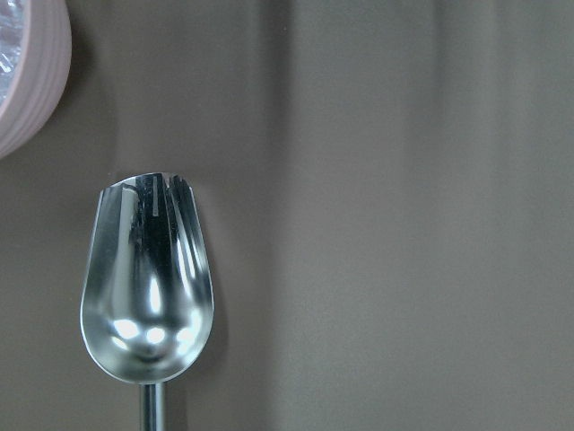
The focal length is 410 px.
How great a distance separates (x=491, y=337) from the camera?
30.8 centimetres

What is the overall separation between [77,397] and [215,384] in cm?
11.8

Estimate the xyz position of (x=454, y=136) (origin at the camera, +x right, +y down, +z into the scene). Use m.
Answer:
(0.119, -0.056, 0.298)

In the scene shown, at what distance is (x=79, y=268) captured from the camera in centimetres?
33.4

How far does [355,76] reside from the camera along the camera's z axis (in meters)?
0.30

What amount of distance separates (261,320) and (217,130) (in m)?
0.15

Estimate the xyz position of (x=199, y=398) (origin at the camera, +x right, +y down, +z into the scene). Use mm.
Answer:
(-71, 148, 334)

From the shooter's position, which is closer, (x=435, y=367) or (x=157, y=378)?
(x=157, y=378)

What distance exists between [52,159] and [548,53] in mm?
377

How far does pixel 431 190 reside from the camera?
0.30 meters

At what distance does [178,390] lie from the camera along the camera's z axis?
335 mm

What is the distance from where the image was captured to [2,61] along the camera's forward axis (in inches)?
10.64

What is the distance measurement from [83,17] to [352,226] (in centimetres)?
26.0

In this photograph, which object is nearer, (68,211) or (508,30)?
(508,30)

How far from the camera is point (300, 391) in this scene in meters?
0.33

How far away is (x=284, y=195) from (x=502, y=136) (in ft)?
0.53

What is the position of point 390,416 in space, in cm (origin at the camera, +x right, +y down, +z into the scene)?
(7.9, 15.6, 32.0)

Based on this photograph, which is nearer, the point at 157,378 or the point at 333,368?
the point at 157,378

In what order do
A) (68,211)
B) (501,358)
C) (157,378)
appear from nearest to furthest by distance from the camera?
1. (157,378)
2. (501,358)
3. (68,211)

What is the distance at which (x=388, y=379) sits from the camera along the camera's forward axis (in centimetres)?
31.8

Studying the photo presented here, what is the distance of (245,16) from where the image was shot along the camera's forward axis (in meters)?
0.31

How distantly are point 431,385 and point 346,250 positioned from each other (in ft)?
0.40

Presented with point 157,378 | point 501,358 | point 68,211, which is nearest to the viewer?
point 157,378
